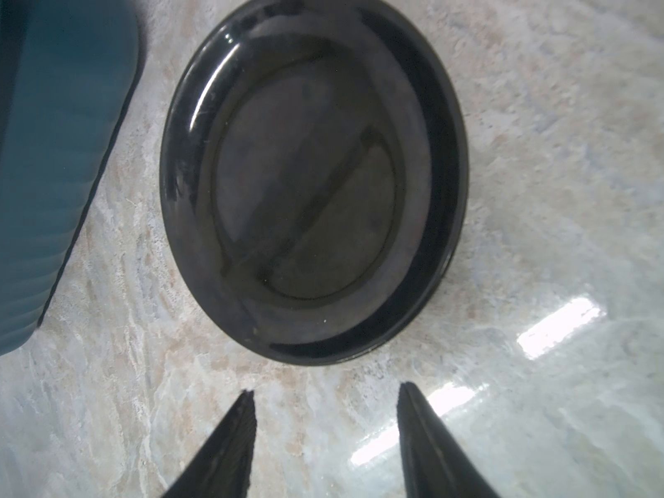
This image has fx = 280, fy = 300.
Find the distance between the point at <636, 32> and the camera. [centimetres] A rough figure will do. I'd estimate 9 cm.
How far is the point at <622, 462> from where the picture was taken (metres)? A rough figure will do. Its depth is about 0.11 m.
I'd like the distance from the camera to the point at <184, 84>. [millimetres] It's roughly 136 mm from the lens.
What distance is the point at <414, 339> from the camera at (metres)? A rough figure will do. Around 0.13 m.
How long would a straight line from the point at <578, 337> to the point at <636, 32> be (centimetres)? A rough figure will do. The distance is about 10 cm.
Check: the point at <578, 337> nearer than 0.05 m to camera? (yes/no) no
